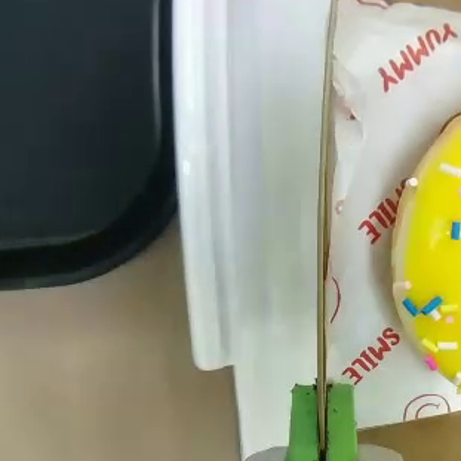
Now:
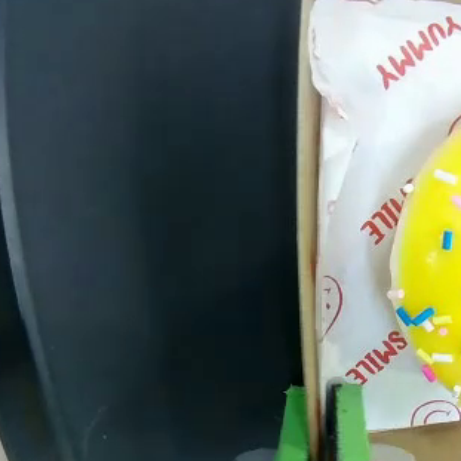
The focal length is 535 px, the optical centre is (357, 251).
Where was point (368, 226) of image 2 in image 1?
moved
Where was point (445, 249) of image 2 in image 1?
moved
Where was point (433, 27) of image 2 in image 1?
moved
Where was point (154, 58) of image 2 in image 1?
out of view
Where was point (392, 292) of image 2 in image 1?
moved
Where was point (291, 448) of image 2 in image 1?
on the gripper
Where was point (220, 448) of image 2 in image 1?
out of view
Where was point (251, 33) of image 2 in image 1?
out of view
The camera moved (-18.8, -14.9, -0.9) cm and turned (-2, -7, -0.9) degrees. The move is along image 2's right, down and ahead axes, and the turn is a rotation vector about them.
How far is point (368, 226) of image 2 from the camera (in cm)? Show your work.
Match in image 1: it moved, so can't triangulate
Depth by eye ≈ 14.2 cm
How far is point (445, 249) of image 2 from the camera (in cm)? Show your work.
Match in image 1: it moved, so can't triangulate
Depth by eye ≈ 11.9 cm
